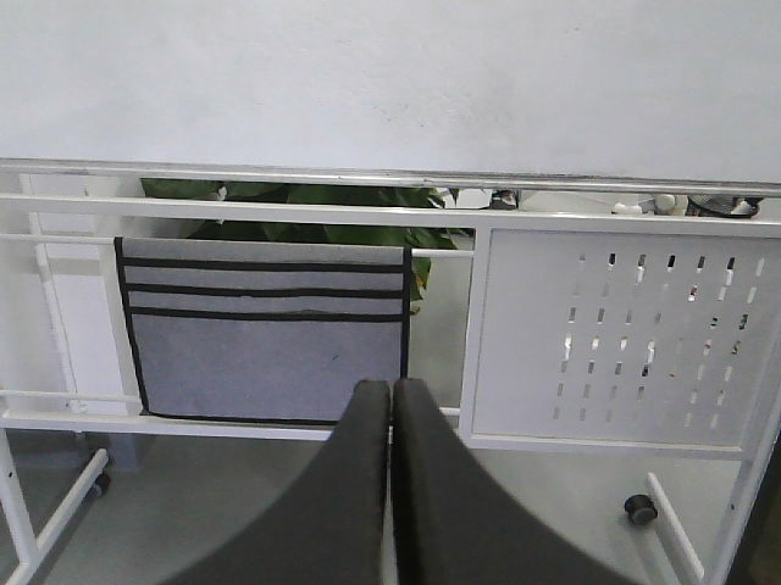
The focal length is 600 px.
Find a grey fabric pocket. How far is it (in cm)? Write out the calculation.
Pixel: (248, 329)
Endpoints: (127, 327), (408, 337)
Size in the image = sqrt((408 - 127)^2 + (337 - 327)^2) = 281 px
Actual size ≈ 41.1 cm
Distance from the camera = focal length * actual size / size in the image = 600 * 41.1 / 281 = 87.8 cm
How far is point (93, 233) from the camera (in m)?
1.201
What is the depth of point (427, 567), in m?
0.060
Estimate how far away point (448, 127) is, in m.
0.757
